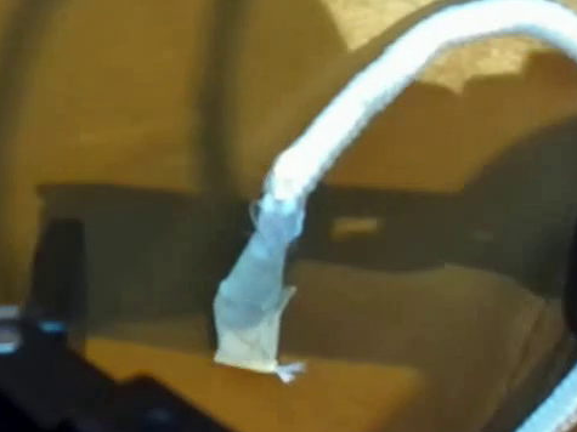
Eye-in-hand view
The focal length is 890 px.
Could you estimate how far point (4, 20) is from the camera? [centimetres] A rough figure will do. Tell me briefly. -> The range from the camera to point (4, 20) is 15 centimetres.
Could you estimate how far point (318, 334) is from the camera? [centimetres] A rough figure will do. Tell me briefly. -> The range from the camera to point (318, 334) is 17 centimetres.
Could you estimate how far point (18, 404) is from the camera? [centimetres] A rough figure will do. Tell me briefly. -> The range from the camera to point (18, 404) is 10 centimetres.
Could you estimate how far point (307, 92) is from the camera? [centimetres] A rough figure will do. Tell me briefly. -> The range from the camera to point (307, 92) is 16 centimetres.
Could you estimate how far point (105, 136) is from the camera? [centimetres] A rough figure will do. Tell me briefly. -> The range from the camera to point (105, 136) is 16 centimetres.
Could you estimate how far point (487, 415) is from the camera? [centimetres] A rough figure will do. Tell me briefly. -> The range from the camera to point (487, 415) is 18 centimetres.
